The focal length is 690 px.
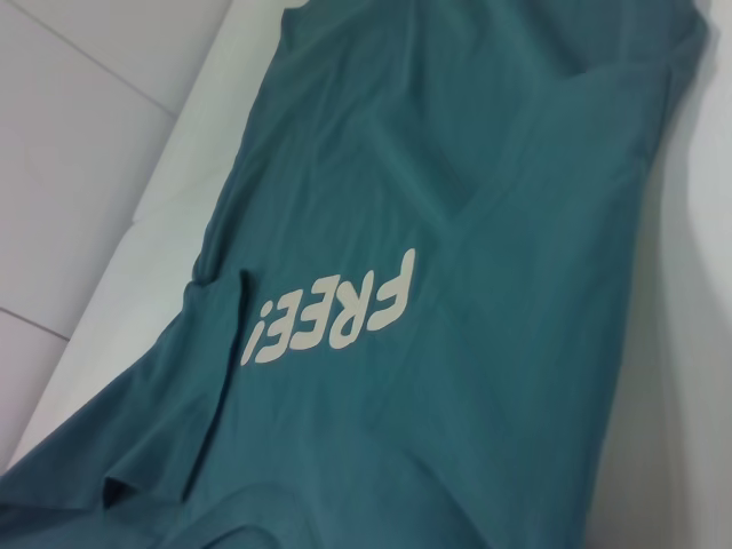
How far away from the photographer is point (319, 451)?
1.214 ft

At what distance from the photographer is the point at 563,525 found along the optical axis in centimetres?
24.5

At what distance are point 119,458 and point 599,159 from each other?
0.415 meters

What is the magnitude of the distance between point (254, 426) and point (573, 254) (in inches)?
9.43

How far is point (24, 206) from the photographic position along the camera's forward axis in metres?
0.925

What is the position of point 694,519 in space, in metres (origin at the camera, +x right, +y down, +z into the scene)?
(0.107, 0.080, 0.232)

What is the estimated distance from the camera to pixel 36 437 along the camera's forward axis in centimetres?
81.9

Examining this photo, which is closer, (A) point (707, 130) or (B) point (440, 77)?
(A) point (707, 130)

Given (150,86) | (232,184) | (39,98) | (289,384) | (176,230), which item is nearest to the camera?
(289,384)

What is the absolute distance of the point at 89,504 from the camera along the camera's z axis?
21.15 inches

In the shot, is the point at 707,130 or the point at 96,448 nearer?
the point at 707,130

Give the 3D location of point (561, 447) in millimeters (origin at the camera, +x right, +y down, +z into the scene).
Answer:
(71, 64, 262)

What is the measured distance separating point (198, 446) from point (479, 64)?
319mm

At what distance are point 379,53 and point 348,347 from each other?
29.6cm

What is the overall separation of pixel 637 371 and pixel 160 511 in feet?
1.135

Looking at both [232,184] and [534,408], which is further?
[232,184]

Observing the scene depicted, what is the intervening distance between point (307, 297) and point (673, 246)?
25.5 cm

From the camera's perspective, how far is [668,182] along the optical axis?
0.974 feet

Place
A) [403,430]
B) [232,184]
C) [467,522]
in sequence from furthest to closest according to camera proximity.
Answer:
[232,184] > [403,430] > [467,522]

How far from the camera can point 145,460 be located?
507mm

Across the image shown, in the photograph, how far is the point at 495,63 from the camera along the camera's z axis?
432 millimetres

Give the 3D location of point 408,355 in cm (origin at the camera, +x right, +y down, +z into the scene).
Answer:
(1.9, 3.9, 35.2)

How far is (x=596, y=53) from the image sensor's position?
14.31 inches
